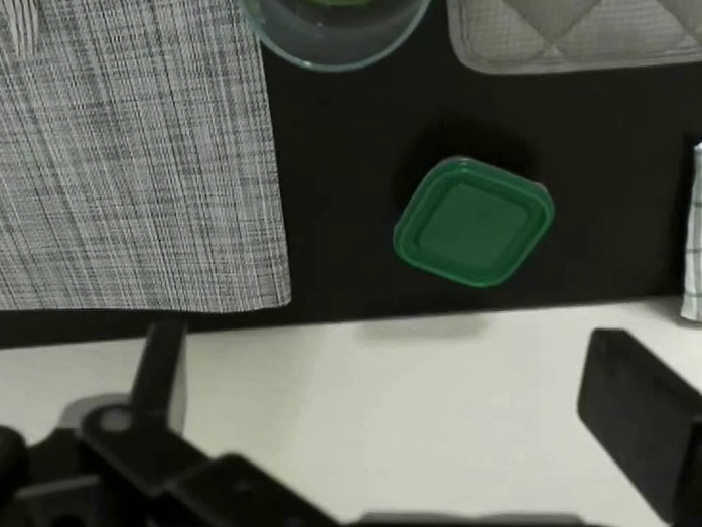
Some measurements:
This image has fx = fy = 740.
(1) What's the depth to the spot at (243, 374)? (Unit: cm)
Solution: approx. 60.5 centimeters
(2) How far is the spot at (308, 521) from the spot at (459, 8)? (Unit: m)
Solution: approx. 0.424 meters
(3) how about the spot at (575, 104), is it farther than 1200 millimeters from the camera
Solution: no
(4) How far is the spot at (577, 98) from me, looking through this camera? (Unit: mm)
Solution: approx. 502 millimeters
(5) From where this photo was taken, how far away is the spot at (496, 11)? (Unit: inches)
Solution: approx. 18.2 inches
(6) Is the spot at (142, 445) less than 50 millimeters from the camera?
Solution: no
